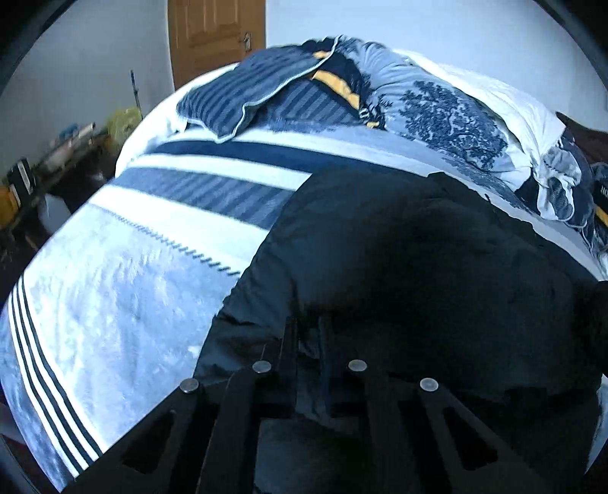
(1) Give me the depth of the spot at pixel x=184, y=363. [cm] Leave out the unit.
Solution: 16.9
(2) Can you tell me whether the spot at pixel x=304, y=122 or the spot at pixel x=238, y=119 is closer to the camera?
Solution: spot at pixel x=238, y=119
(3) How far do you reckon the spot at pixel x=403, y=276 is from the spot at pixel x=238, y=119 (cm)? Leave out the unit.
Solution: 56.7
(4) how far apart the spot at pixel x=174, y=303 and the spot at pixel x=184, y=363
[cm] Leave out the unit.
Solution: 6.6
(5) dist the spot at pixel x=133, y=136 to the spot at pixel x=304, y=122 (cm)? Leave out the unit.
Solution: 59.5
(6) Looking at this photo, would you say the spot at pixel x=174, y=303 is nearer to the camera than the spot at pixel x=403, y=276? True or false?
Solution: False
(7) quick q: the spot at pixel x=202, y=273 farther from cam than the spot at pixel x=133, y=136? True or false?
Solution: False
